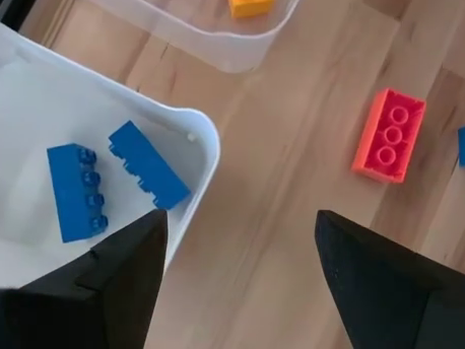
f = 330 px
Does the end effector have to travel left to line up with the orange three-stud block at [383, 156]?
(A) No
(B) Yes
A
Does the end effector have to travel left to line up with the blue block at [146, 165]?
(A) Yes
(B) No
A
Going 20 cm along the direction the fingers point: short of the orange three-stud block at [383, 156] still?
(A) Yes
(B) No
B
would 5 cm of forward travel leave the gripper short of the blue block at [146, 165]
(A) No
(B) Yes
B
